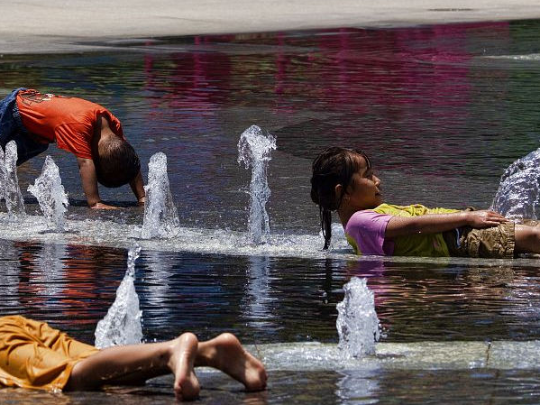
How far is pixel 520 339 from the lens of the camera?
9.79m

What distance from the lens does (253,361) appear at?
859cm

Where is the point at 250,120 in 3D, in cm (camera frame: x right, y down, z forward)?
(-14, -59, 2143)

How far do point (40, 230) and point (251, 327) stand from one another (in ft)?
12.9

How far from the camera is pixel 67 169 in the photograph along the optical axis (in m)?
17.6

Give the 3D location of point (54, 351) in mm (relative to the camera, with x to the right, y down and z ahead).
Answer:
(-641, 443, 8893)

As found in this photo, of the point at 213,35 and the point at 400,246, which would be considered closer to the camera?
the point at 400,246

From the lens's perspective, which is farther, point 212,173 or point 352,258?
point 212,173

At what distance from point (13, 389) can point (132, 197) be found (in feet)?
24.3

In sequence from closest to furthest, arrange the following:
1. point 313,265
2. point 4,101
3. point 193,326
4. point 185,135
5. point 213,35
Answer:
1. point 193,326
2. point 313,265
3. point 4,101
4. point 185,135
5. point 213,35

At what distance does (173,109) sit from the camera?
22.4 m

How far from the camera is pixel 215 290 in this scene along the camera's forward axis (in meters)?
11.4

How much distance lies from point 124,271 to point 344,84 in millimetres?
13603

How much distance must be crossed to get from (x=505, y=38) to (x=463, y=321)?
23048 millimetres

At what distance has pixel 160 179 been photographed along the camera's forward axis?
45.4ft

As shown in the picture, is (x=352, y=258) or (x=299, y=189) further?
(x=299, y=189)

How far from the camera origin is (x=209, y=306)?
10.9 m

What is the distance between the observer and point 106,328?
32.6ft

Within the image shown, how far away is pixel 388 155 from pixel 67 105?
3215mm

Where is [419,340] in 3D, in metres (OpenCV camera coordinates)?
(0.49, 0.45, 9.79)

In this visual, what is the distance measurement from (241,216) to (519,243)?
7.76 ft

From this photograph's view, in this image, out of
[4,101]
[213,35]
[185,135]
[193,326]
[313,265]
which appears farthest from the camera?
[213,35]

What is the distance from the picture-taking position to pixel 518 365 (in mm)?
9122
